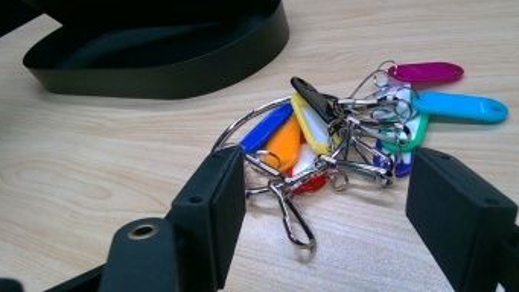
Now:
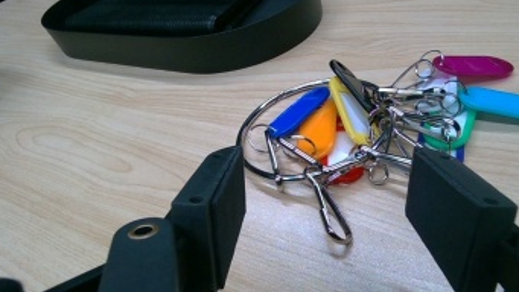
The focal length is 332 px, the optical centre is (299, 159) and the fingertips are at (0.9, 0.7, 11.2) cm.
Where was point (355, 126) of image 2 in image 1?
[316, 138]
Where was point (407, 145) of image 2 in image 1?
[364, 151]
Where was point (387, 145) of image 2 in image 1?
[346, 152]
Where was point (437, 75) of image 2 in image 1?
[393, 83]
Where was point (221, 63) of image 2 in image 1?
[195, 87]
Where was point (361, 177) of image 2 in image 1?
[324, 184]
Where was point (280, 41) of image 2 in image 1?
[251, 63]
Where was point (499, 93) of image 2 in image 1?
[450, 96]
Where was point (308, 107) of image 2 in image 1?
[274, 123]
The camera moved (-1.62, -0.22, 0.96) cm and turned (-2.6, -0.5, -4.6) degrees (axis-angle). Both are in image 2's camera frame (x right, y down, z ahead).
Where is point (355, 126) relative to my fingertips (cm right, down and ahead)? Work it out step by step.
In image 1: (316, 138)
Lens distortion: small
Without the rotation = (316, 138) rotated by (2.6, 0.5, 4.6) degrees = (321, 124)
Parallax in x = 321 - 355 = -34 px
Pixels from centre = 321 - 299 = 22 px
Depth = (focal length × move right - pixels from centre × move ahead) / parallax = (332 × (-1.62) - 22 × 0.96) / (-34) = (-537.84 - 21.12) / (-34) = -558.96 / (-34) = 16.4 cm
Right of the camera = (x - centre x) × depth / focal length = (355 - 299) × 16.4 / 332 = 2.8 cm
Down from the camera = (y - centre y) × depth / focal length = (126 - 159) × 16.4 / 332 = -1.6 cm
From the fingertips = (right, down, depth) - fingertips = (2.8, -1.6, 16.4) - (0.9, 0.7, 11.2) = (1.9, -2.3, 5.2) cm
Would the fingertips close on that exact spot? no
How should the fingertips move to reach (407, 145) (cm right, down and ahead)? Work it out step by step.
In image 1: (364, 151)
Lens distortion: small
Without the rotation = (364, 151) rotated by (2.6, 0.5, 4.6) degrees = (368, 141)
Parallax in x = 368 - 407 = -39 px
Pixels from centre = 368 - 299 = 69 px
Depth = (focal length × move right - pixels from centre × move ahead) / parallax = (332 × (-1.62) - 69 × 0.96) / (-39) = (-537.84 - 66.24) / (-39) = -604.08 / (-39) = 15.5 cm
Right of the camera = (x - centre x) × depth / focal length = (407 - 299) × 15.5 / 332 = 5.0 cm
Down from the camera = (y - centre y) × depth / focal length = (145 - 159) × 15.5 / 332 = -0.7 cm
From the fingertips = (right, down, depth) - fingertips = (5.0, -0.7, 15.5) - (0.9, 0.7, 11.2) = (4.1, -1.4, 4.3) cm
Would the fingertips close on that exact spot? no
